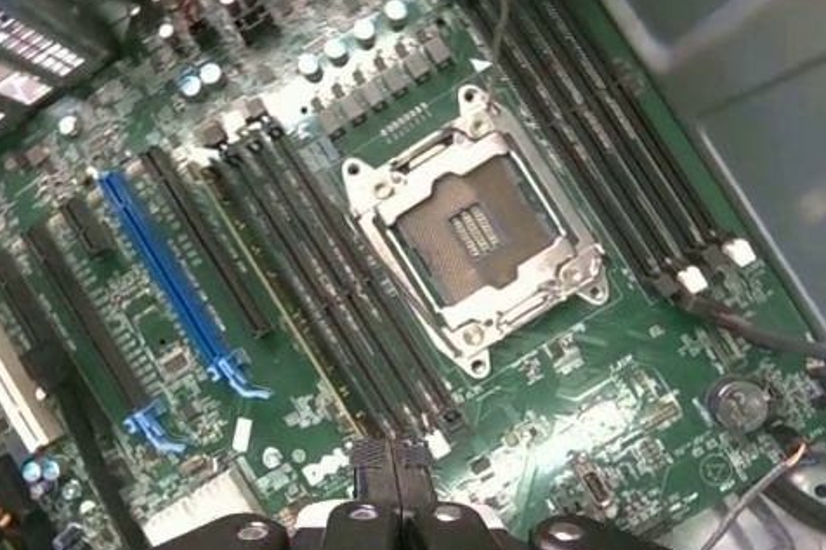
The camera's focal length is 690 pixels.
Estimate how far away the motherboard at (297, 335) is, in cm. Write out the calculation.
Physical size ≈ 30.5 cm
Edges: (39, 497), (666, 105)
Apparent size = √((666 − 39)² + (497 − 105)²) = 739 px
Depth = focal length × physical size / apparent size = 690 × 30.5 / 739 = 28.5 cm
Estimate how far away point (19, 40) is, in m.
0.241
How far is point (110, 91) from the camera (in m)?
0.292
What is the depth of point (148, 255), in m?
0.281
